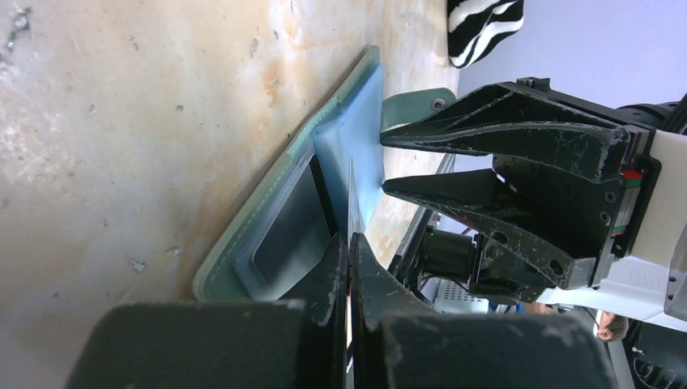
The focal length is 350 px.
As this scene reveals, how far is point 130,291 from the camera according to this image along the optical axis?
8.5 centimetres

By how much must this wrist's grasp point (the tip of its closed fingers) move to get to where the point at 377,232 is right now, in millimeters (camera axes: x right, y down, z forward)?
(23, 12, 136)

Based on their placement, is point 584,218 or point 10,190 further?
point 584,218

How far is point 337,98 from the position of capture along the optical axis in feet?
0.53

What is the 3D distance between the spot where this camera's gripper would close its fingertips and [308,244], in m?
0.02

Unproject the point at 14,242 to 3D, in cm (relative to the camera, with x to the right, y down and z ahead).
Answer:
(-5.9, 0.9, 6.2)

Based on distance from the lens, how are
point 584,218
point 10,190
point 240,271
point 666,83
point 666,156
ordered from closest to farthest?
1. point 10,190
2. point 240,271
3. point 666,156
4. point 584,218
5. point 666,83

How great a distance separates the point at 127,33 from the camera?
0.07 metres

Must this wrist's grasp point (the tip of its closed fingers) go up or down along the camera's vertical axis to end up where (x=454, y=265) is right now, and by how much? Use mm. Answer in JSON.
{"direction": "down", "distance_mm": 68}

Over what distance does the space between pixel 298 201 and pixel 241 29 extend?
6.5 centimetres

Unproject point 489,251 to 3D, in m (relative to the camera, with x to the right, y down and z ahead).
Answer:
(0.163, 0.066, 0.406)

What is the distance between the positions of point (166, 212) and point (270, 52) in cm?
6.2

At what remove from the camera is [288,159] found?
0.13 metres

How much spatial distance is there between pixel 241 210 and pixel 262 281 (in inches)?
1.12

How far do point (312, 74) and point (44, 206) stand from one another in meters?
0.10

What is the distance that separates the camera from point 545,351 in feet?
0.10

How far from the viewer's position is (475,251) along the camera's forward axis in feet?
1.40

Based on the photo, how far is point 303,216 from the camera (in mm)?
146

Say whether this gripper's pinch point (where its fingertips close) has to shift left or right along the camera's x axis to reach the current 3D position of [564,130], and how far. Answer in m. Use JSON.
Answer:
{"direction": "right", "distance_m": 0.092}

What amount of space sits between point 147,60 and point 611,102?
2.318 ft

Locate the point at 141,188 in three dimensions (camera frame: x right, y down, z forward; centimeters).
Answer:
(-4.9, -0.1, 8.2)

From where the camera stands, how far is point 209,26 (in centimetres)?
9.2

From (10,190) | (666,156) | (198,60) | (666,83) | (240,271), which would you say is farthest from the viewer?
(666,83)

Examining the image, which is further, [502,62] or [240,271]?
[502,62]

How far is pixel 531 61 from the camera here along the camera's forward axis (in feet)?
1.95
